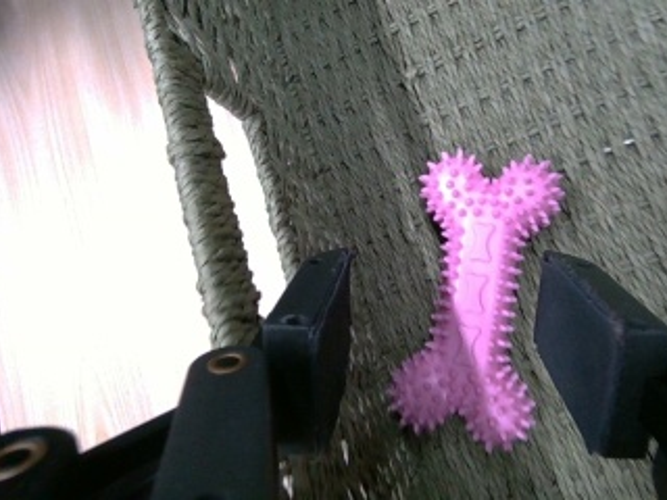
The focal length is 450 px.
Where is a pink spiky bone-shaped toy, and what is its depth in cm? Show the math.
Location: (457, 378)
Opposite edges: (460, 413), (490, 180)
Span in the image = sqrt((490 - 460)^2 + (413 - 180)^2) = 235 px
Physical span: about 9.3 cm
Distance = focal length * physical span / span in the image = 450 * 9.3 / 235 = 17.8 cm
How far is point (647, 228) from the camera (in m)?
0.191
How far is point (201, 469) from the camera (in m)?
0.049
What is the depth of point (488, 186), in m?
0.185
